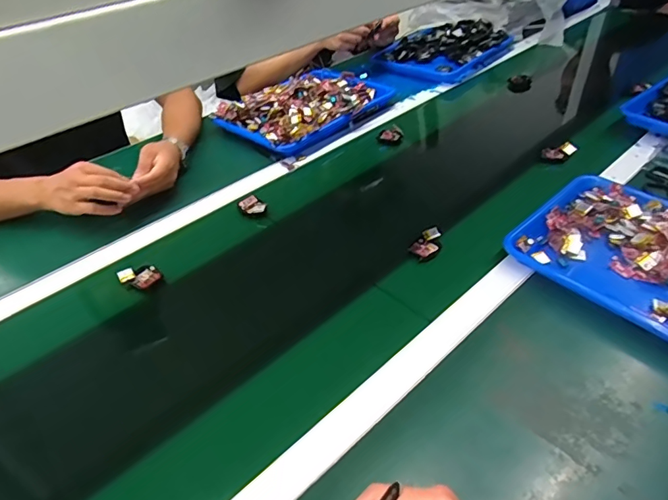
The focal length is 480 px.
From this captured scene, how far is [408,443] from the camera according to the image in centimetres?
44.7

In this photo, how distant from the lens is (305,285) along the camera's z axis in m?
1.497

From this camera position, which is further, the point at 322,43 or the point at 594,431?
the point at 322,43

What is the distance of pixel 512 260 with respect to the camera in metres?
0.628

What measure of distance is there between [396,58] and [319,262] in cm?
64.7

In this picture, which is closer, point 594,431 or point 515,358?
point 594,431

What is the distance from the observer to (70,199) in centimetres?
71.3

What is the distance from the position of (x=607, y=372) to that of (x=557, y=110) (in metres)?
1.538

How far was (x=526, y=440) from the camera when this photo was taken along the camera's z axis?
45.7cm

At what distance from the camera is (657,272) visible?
1.941 feet

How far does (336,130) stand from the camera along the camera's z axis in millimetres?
922

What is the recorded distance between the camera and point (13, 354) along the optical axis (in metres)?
0.580

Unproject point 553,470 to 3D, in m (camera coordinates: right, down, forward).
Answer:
(0.200, 0.201, 0.435)

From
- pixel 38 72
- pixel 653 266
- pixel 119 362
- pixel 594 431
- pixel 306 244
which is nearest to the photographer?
pixel 38 72

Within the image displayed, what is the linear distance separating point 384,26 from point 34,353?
3.108ft

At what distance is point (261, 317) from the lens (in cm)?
141.8

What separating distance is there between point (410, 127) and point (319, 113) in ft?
5.625

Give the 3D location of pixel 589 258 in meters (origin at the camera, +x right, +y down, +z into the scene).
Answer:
(0.336, 0.011, 0.627)

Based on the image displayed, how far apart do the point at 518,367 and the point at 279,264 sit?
1.038 meters

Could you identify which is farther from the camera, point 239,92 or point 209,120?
point 239,92

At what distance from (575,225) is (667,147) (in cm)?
30.6

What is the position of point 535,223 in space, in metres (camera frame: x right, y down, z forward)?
(0.282, -0.037, 0.669)

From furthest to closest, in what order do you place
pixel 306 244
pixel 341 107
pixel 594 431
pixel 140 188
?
1. pixel 306 244
2. pixel 341 107
3. pixel 140 188
4. pixel 594 431
